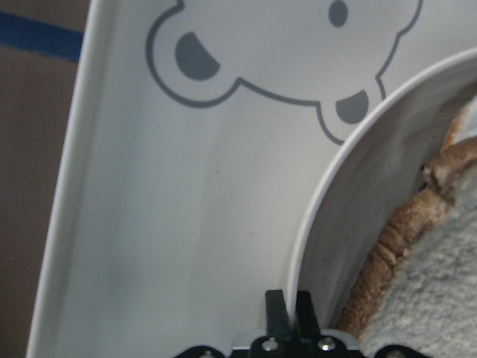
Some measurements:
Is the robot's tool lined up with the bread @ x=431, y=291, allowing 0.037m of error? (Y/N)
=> N
